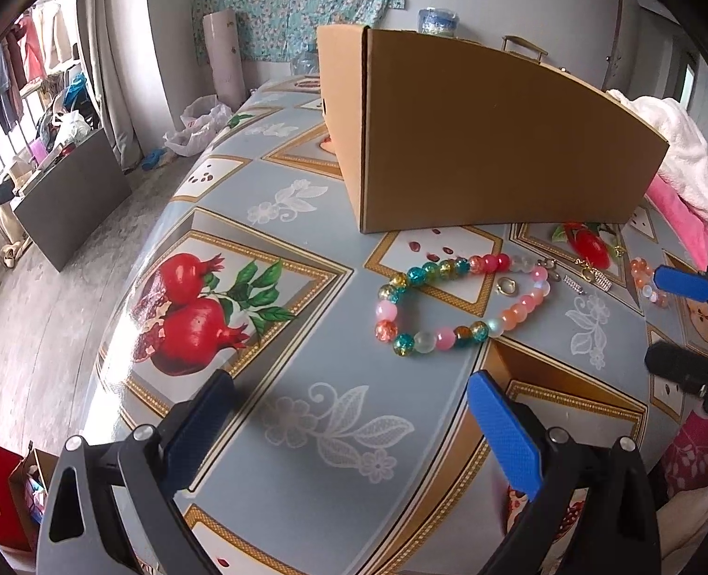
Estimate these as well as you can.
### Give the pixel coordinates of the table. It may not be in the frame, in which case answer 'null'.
(300, 448)

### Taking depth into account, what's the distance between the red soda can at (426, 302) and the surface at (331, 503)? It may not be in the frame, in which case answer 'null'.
null

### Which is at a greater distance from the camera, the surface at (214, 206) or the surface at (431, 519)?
the surface at (214, 206)

